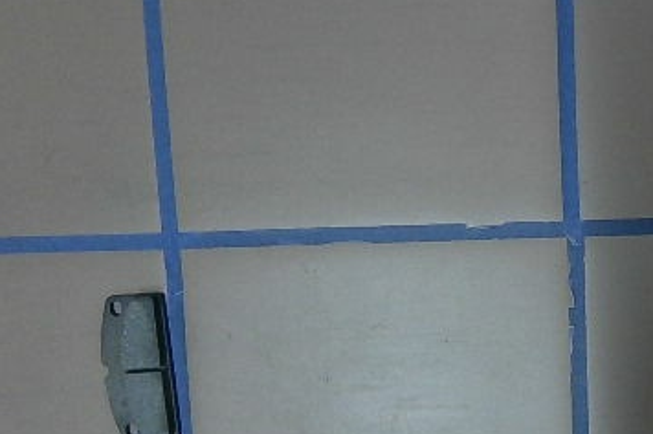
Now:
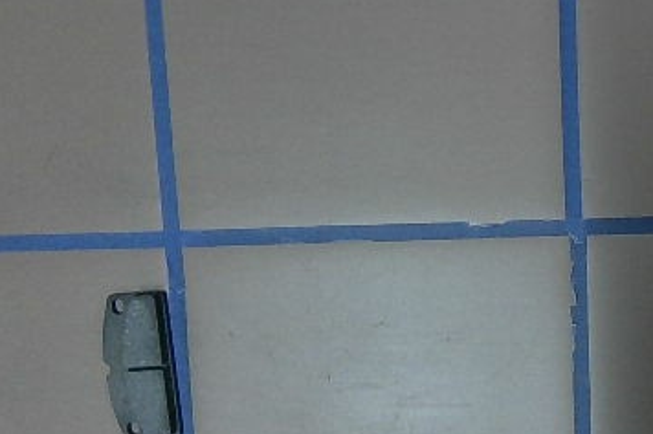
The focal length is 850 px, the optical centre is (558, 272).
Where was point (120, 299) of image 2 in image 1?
[118, 301]
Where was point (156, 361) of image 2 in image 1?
[155, 363]
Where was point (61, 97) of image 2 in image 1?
[59, 100]
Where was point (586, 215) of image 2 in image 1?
[583, 216]
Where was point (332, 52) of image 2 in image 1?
[330, 54]
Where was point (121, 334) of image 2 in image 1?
[120, 336]
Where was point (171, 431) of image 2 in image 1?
[169, 432]
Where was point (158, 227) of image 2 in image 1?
[157, 229]
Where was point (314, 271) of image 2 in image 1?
[312, 273]
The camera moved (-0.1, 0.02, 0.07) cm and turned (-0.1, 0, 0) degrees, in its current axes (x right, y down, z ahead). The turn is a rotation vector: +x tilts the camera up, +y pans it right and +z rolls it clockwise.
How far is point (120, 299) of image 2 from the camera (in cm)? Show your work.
Same point in image 1: (118, 301)
Lens distortion: small
Without the rotation = (118, 301) rotated by (0.1, 0, 0) degrees = (118, 300)
Disparity in x = 118 - 120 = -2 px, too small to triangulate
Depth: about 50.2 cm
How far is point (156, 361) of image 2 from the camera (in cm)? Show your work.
Same point in image 1: (155, 363)
Lens distortion: small
Without the rotation = (155, 363) rotated by (0.1, 0, 0) degrees = (155, 361)
Disparity in x = 155 - 156 = -1 px, too small to triangulate
Depth: about 50.2 cm
